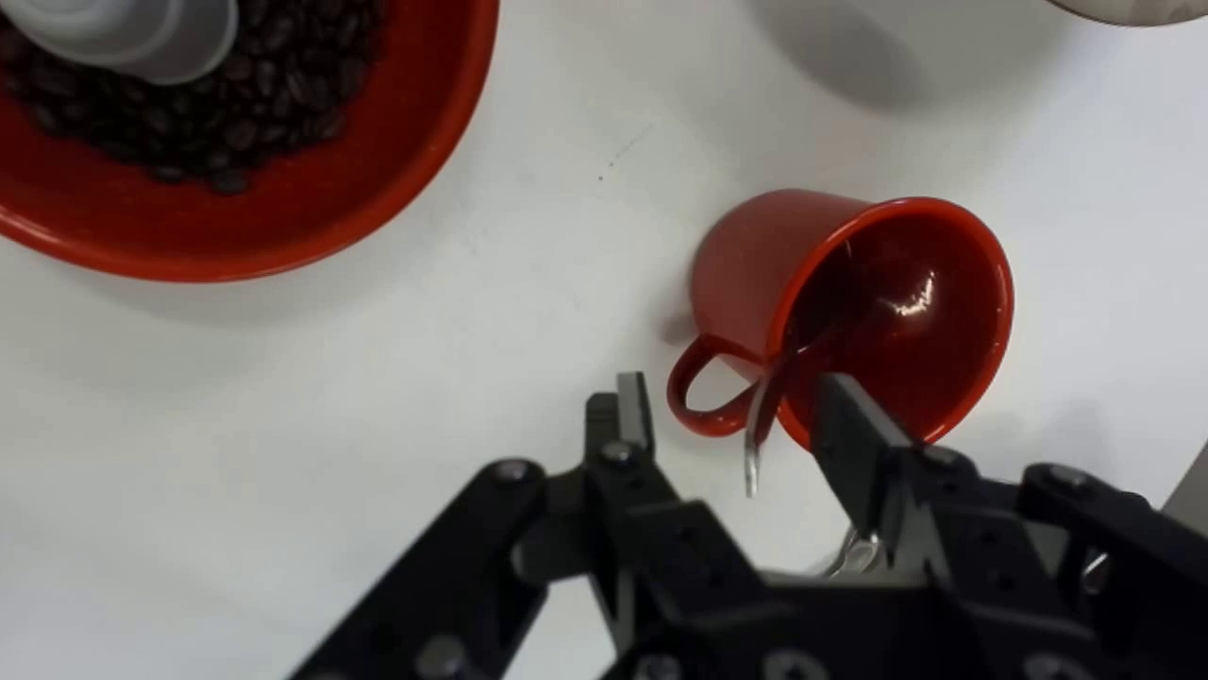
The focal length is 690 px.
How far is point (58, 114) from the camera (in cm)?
20.8
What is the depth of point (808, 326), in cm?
28.5
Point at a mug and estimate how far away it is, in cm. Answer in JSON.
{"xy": [845, 284], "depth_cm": 27.5}
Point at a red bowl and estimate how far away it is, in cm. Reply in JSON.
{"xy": [90, 213], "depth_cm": 19.5}
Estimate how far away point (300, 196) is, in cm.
22.0
